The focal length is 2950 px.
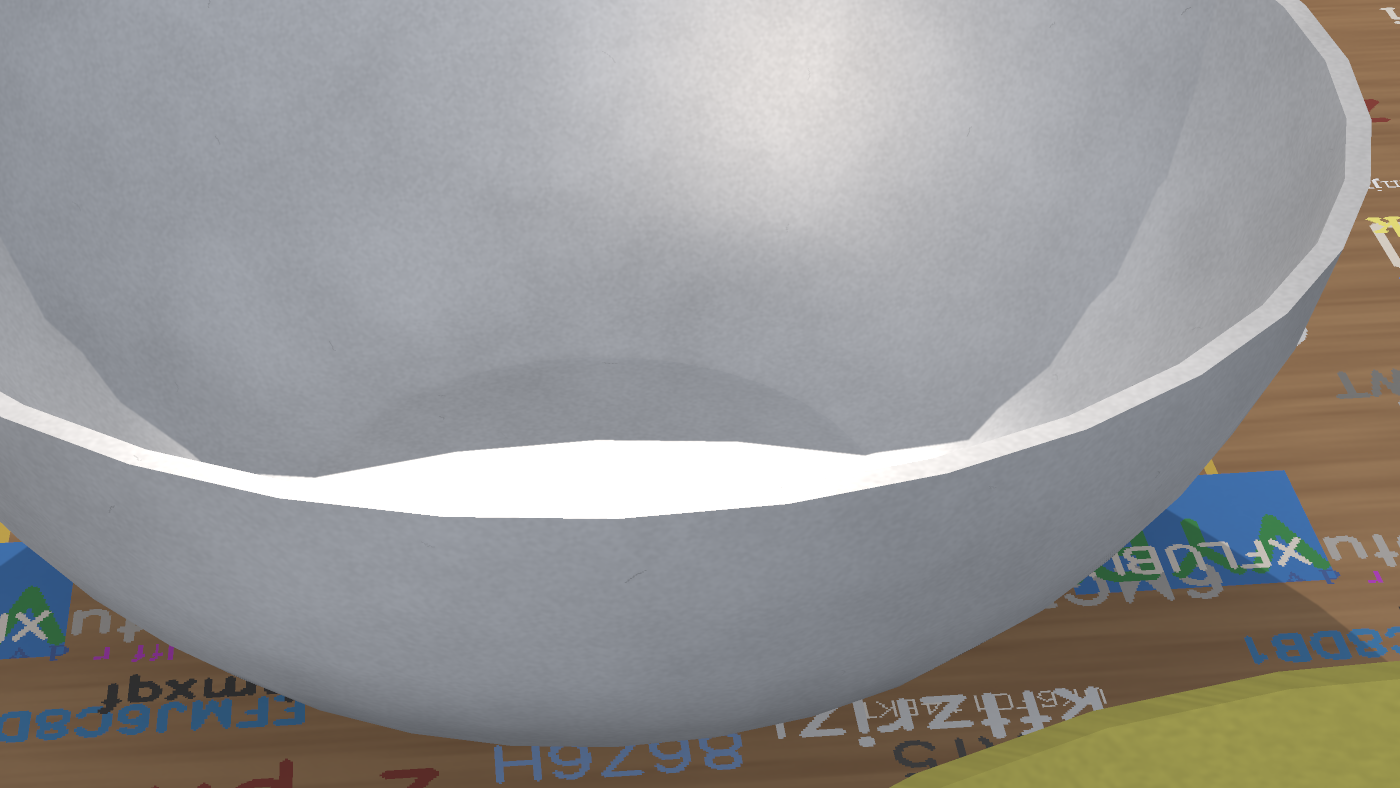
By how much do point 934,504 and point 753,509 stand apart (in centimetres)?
2.0

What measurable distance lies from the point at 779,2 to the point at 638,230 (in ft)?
0.134

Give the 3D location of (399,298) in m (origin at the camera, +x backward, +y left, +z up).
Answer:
(-0.439, 0.045, 0.014)

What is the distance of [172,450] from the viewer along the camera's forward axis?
40.2 centimetres

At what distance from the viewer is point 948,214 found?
43.4 centimetres

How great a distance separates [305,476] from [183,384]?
2.2 cm

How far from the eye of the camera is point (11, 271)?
397mm

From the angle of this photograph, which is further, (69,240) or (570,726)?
(69,240)

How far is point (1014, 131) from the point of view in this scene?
16.94 inches

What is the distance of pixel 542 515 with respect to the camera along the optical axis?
0.942ft

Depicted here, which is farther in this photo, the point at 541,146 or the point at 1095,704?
the point at 541,146

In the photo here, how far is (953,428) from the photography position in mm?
414

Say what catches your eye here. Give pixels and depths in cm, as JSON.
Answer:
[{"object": "bowl", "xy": [638, 329], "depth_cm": 44.0}]

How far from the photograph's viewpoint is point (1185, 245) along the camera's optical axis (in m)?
0.397

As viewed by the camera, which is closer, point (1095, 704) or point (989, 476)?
point (989, 476)

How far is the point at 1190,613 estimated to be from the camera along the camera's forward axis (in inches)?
15.30

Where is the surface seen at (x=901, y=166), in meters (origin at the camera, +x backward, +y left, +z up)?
(-0.440, -0.030, 0.034)
